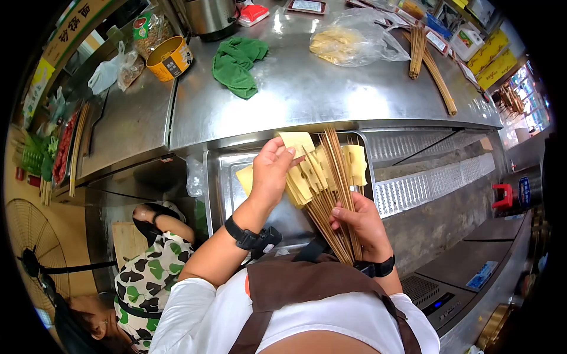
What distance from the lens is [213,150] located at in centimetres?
40.0

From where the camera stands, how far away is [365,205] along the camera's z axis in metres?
0.306

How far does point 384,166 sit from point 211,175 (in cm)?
119.5

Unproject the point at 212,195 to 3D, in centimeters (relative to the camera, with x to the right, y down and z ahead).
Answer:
(-14.8, 3.6, 38.2)

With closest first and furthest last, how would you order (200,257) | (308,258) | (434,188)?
(200,257)
(308,258)
(434,188)

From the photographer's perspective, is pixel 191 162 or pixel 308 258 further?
pixel 191 162

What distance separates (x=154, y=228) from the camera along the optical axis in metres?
0.504

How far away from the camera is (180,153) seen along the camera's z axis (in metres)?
0.405

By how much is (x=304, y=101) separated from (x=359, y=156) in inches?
6.63

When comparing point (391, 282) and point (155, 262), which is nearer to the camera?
point (391, 282)

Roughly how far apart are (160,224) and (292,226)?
427 mm

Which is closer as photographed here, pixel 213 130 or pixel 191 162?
pixel 213 130

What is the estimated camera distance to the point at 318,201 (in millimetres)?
367

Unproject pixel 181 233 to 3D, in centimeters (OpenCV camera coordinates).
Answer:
(-29.0, 16.1, 46.3)

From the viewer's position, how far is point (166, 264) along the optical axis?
0.356m

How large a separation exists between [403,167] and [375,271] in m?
1.160

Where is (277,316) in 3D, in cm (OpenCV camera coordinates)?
(-0.3, 15.6, 16.2)

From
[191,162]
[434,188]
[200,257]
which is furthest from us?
[434,188]

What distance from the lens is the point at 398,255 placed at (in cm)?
104.0

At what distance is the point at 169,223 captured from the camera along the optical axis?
1.577 ft

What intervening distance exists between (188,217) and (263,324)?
1.144m

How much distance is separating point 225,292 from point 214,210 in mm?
208

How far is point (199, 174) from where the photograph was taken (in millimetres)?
384
